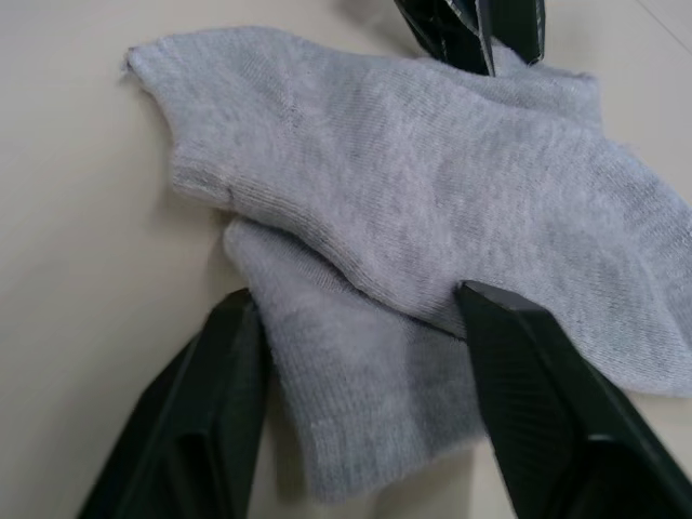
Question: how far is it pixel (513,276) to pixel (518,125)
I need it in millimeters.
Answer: about 50 mm

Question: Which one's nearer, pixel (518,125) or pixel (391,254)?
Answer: pixel (391,254)

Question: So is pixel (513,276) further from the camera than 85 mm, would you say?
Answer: yep

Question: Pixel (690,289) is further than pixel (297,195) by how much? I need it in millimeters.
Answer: about 28 mm

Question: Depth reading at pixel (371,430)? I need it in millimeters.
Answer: about 75 mm

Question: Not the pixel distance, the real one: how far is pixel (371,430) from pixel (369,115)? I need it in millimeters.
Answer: about 78 mm

